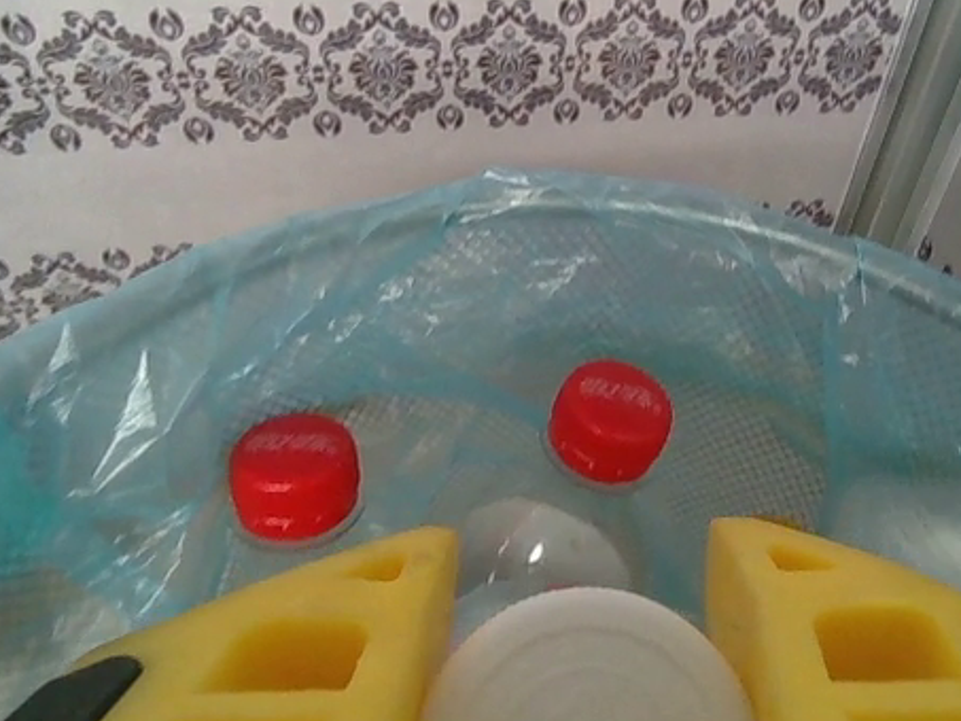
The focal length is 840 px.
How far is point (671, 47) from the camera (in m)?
0.413
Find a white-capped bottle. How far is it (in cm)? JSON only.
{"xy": [571, 681], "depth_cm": 6.9}
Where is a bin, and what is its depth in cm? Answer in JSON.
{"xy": [158, 350], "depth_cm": 17.1}
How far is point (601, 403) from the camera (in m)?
0.213
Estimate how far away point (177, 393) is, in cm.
17.5
